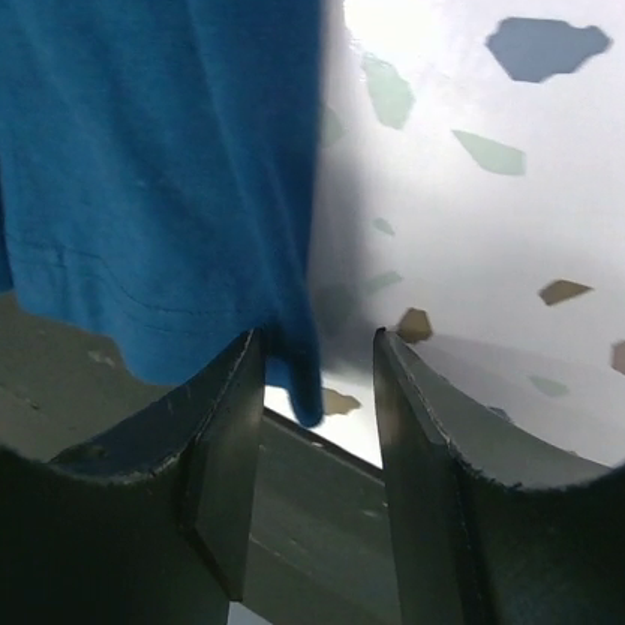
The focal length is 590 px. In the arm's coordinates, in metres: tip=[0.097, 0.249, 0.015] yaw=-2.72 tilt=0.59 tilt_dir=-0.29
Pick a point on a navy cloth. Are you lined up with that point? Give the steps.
Navy cloth: pixel (77, 89)
Spot straight below the gripper: (325, 337)
Offset right in the image ≈ -0.060 m
Offset up in the image ≈ 0.059 m
Image right, in the arm's axes = (cos(yaw), sin(yaw)) = (cos(-2.72), sin(-2.72)) = (-0.912, -0.409)
Image up, in the arm's axes = (-sin(yaw), cos(yaw)) = (0.409, -0.912)
Move = offset right × image right + offset up × image up = -0.060 × (-0.912, -0.409) + 0.059 × (0.409, -0.912) = (0.079, -0.029) m
Goal = tip + move = (0.097, 0.249) + (0.079, -0.029) = (0.176, 0.220) m
Distance to move = √(0.079² + (-0.029)²) = 0.084 m
Lined up (within 0.02 m)? 0.084 ≥ 0.02, so no
